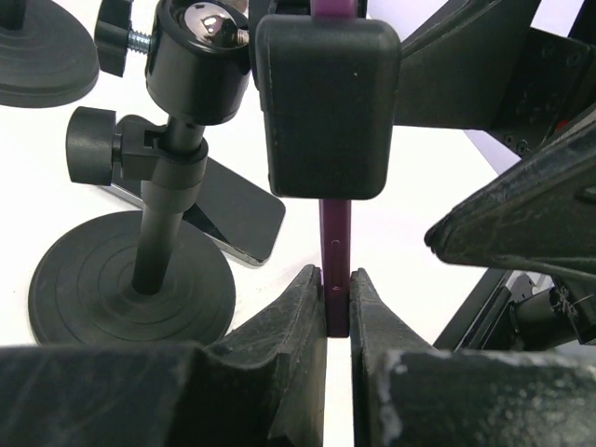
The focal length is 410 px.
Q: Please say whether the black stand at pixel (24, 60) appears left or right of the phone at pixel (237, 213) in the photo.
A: Left.
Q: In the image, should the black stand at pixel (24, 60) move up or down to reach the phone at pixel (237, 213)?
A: Down.
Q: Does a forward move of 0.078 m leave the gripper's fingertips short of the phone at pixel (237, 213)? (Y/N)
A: Y.
